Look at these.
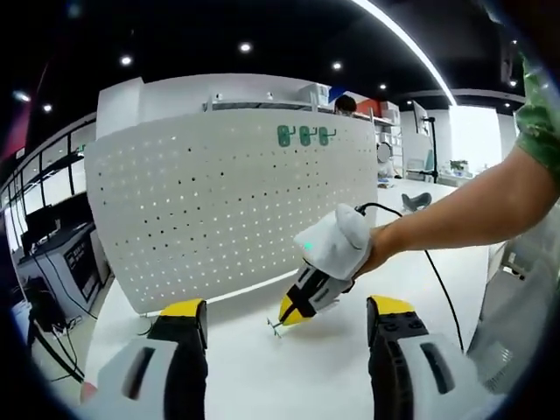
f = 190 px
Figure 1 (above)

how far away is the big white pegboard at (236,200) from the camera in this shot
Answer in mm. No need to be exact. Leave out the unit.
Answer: 330
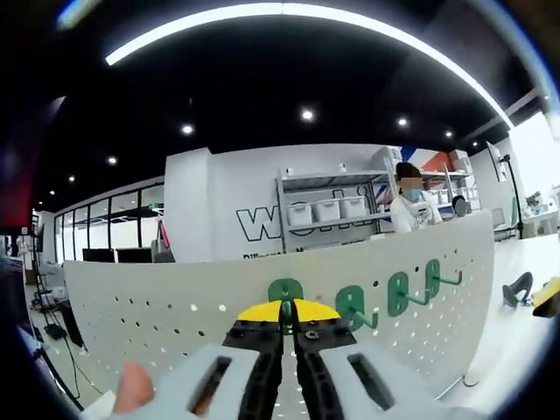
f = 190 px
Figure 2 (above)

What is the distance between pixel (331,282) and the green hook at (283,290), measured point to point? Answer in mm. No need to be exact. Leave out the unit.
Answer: 38
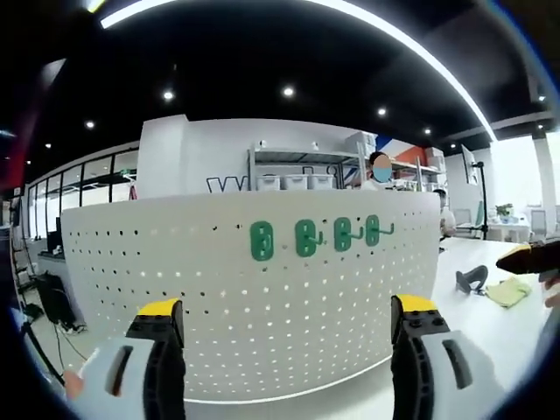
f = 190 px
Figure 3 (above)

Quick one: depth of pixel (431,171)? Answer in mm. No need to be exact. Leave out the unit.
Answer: 2968
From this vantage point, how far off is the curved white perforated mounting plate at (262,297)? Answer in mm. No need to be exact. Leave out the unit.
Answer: 206
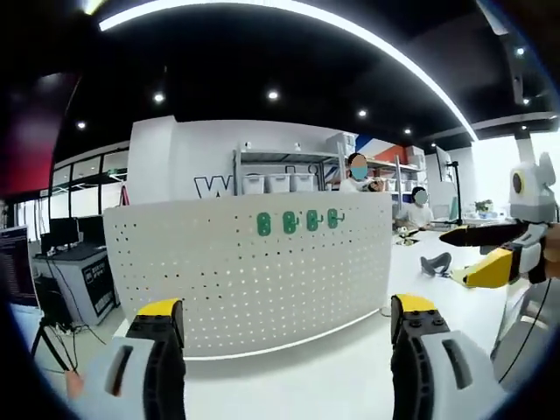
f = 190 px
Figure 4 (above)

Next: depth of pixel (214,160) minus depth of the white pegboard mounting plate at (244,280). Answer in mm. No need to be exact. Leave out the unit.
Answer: 2218
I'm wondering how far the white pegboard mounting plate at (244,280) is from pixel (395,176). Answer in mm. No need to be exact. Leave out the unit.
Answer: 4254
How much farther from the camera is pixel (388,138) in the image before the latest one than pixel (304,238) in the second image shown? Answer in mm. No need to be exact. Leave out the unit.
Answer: 878
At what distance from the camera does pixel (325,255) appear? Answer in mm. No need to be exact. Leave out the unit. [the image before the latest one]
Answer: 224
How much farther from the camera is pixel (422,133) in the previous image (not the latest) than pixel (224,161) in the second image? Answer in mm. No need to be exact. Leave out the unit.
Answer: 465
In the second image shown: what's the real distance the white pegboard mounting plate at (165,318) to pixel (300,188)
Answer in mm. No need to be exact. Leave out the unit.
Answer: 2428
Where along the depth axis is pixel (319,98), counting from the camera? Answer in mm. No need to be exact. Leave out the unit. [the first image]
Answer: 2484
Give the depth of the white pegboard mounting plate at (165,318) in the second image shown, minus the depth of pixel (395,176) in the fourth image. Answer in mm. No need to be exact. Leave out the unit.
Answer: -3461
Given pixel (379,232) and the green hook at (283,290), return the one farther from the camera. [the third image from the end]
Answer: pixel (379,232)
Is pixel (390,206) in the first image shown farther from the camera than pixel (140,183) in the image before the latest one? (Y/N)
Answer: N
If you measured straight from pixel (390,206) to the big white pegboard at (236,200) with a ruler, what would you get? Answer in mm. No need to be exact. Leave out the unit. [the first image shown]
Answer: 846
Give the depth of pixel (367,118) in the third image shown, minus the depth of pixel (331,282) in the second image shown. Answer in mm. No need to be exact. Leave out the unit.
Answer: 2775
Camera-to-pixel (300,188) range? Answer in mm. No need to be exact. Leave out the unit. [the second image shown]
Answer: 2486
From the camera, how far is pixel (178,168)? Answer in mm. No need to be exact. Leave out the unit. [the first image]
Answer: 267
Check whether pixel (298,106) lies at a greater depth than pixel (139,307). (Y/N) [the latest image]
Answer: Y
